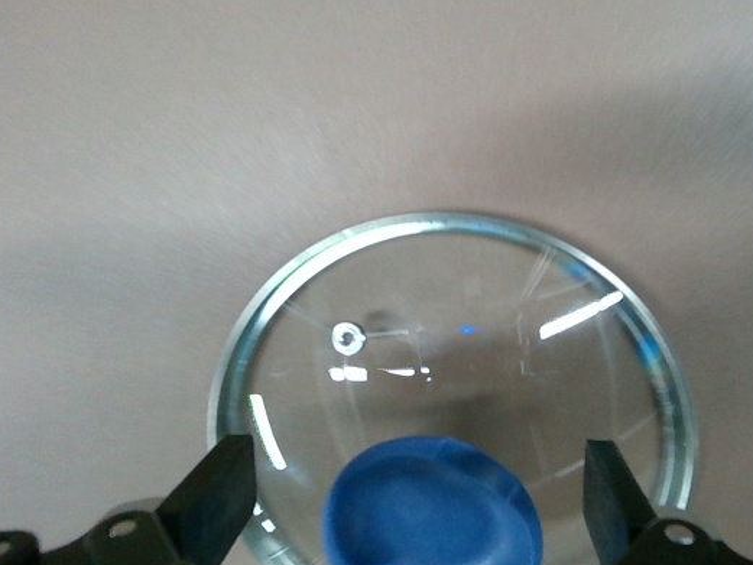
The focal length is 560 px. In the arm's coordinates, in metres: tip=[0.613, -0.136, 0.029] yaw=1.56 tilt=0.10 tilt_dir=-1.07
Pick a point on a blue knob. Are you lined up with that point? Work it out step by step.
Blue knob: pixel (429, 519)
Where the gripper would land: (420, 470)
Gap right in the picture: about 0.004 m
Gap up in the picture: about -0.007 m
Picture right, in the arm's axes = (cos(yaw), sin(yaw)) = (cos(1.56), sin(1.56)) = (0.011, 1.000)
Picture up, in the arm's axes = (-sin(yaw), cos(yaw)) = (-1.000, 0.011)
Move = gap right * picture right + gap up * picture up = 0.004 * (0.011, 1.000) + (-0.007) * (-1.000, 0.011) = (0.007, 0.004) m
Goal = tip + move = (0.613, -0.136) + (0.007, 0.004) = (0.620, -0.132) m
Length of the move = sqrt(0.007^2 + 0.004^2) = 0.008 m
Lined up (within 0.02 m)? 0.008 < 0.02, so yes
